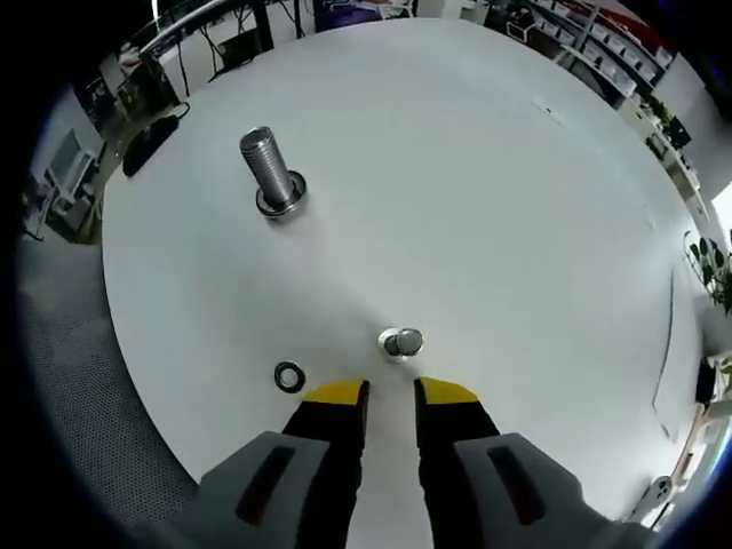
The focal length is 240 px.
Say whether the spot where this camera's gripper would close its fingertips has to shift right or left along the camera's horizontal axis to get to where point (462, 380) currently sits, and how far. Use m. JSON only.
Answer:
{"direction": "right", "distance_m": 0.035}

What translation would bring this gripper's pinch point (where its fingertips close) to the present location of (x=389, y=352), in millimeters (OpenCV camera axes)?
(-8, -12, 0)

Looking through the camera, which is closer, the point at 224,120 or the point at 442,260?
the point at 442,260

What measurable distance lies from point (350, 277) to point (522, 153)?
0.672 feet

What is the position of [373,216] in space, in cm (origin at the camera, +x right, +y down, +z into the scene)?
(-0.6, -3.8, 15.6)

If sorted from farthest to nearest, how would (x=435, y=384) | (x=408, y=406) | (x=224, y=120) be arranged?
(x=224, y=120) → (x=408, y=406) → (x=435, y=384)

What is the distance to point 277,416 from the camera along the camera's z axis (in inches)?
4.49

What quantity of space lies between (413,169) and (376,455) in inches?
7.71

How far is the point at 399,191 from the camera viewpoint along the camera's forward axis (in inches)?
6.46

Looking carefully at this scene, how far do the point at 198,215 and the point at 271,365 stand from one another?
138mm

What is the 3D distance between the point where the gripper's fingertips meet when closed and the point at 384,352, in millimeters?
15

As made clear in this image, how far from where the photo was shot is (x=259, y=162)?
0.343 feet

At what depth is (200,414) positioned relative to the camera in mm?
108

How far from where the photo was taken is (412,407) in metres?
0.121

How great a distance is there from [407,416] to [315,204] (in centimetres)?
14.8

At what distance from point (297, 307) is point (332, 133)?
0.494ft

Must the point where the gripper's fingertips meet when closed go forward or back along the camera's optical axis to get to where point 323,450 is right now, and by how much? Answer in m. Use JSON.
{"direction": "back", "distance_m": 0.077}

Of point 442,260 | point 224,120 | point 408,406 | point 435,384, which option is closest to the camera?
point 435,384

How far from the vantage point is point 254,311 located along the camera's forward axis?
133 millimetres

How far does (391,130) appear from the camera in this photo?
0.186m

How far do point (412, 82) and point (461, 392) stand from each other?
308 millimetres

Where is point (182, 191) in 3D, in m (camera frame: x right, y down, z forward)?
(-0.192, -0.079, 0.162)

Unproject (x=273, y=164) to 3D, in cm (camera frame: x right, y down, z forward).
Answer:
(-5.9, -5.9, 11.1)

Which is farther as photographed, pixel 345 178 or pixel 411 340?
pixel 345 178

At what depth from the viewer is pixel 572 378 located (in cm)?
12.5

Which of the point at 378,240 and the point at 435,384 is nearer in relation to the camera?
the point at 435,384

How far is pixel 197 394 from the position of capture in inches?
4.42
